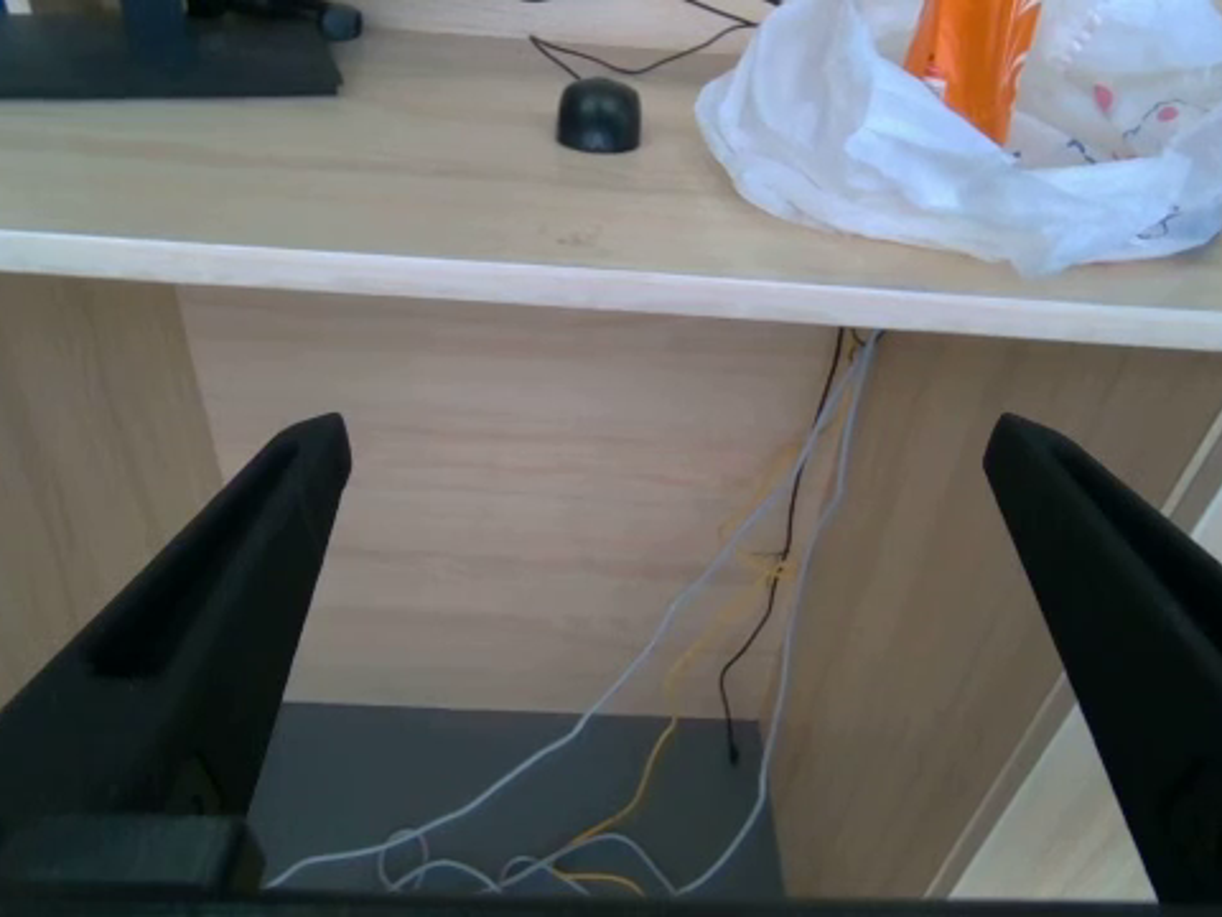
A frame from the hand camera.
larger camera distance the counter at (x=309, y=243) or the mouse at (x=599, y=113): The mouse.
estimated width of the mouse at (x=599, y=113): 4.9 cm.
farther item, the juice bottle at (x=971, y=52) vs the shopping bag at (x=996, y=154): The juice bottle.
